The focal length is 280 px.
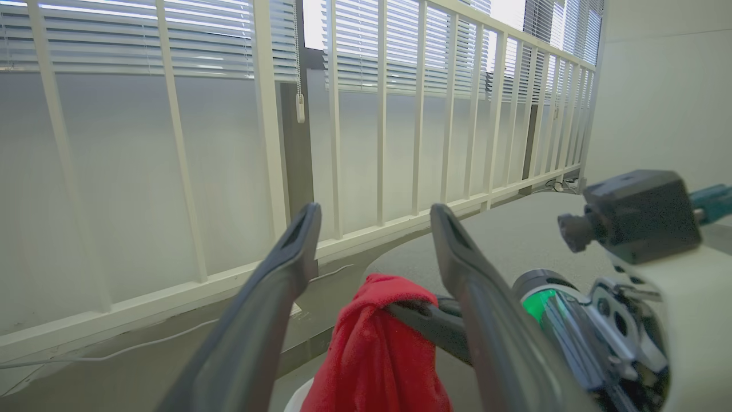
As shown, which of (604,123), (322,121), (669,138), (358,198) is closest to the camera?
(322,121)

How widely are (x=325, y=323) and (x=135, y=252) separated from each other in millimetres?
570

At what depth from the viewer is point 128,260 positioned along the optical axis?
0.752m

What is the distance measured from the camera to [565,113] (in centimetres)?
194.6

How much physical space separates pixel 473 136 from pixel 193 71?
3.693ft

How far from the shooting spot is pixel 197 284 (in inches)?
25.92

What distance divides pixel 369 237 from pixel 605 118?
2238 mm

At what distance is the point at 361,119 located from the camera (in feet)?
3.546

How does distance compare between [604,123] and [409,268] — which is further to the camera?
[604,123]

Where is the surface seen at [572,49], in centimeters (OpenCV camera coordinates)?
(146.5, -104.6, 190.8)

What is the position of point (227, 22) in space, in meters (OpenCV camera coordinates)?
(-0.345, -0.437, 0.683)

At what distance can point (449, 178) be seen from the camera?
52.03 inches

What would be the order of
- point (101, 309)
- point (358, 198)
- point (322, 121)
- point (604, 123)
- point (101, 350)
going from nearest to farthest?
1. point (101, 309)
2. point (101, 350)
3. point (322, 121)
4. point (358, 198)
5. point (604, 123)

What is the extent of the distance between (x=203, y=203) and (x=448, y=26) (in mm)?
1102

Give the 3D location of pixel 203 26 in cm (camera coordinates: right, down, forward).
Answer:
(-38.9, -41.2, 65.2)

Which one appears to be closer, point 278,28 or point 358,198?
point 278,28

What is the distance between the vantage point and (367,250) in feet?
4.074

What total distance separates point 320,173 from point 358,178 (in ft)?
0.564

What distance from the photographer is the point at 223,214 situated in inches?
35.08

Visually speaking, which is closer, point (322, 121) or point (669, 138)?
point (322, 121)

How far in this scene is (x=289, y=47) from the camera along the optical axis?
79.5 centimetres

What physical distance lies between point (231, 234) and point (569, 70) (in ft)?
7.342

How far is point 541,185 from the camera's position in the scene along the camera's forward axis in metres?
1.965
